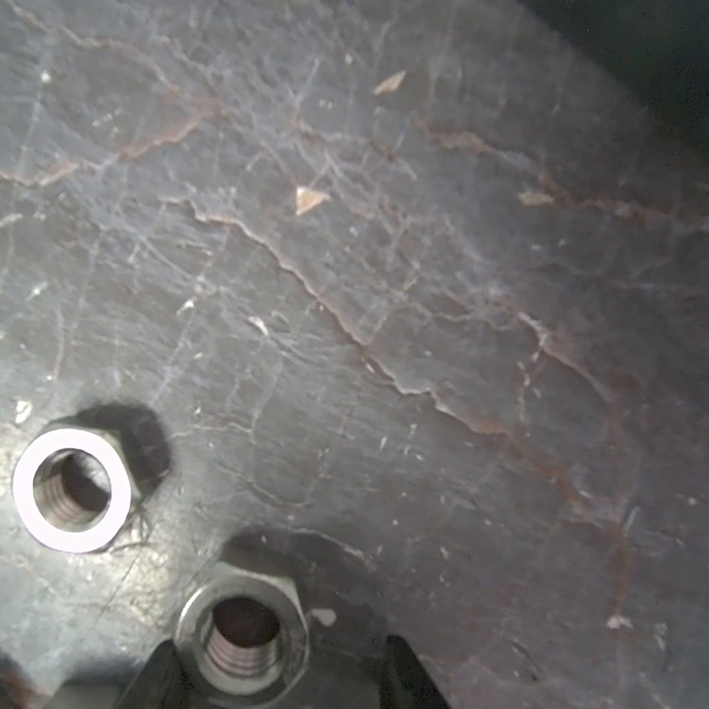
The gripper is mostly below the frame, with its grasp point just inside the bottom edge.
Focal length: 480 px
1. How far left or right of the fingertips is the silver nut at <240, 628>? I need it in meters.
0.008m to the left.
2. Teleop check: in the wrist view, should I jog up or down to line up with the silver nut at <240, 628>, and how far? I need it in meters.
0.004m up.
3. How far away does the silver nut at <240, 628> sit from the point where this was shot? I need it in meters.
0.098m.
